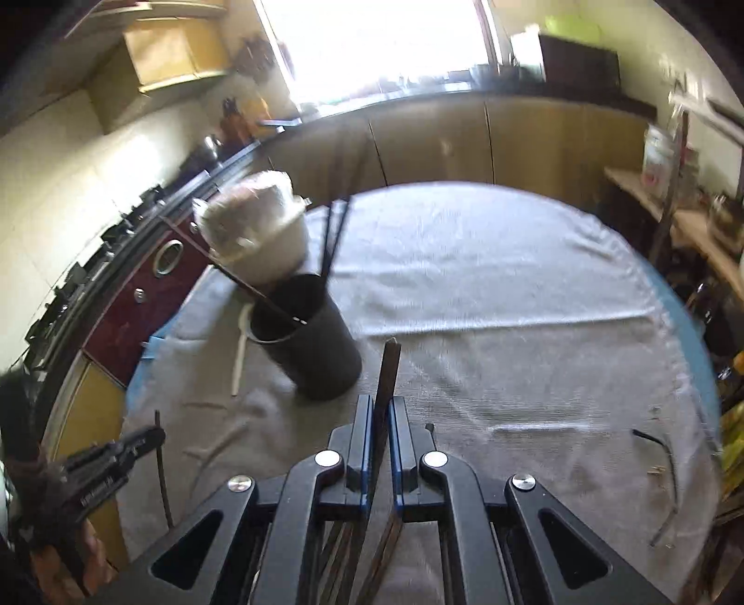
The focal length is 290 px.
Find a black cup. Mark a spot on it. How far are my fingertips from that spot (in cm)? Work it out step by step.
Where the fingertips would meet: pixel (379, 406), depth ≈ 12.9 cm
Black cup: pixel (319, 353), depth ≈ 23.3 cm
Forward = object depth − fingertip depth = 23.3 − 12.9 = 10.4 cm
Right of the fingertips ≈ -4.9 cm
Down from the fingertips ≈ -1.5 cm
Straight-line distance = √(forward² + right² + down²) = √(10.4² + (-4.9)² + (-1.5)²) = 11.6 cm
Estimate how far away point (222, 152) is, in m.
1.11
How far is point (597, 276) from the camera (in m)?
0.28
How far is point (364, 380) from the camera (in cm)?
28.3
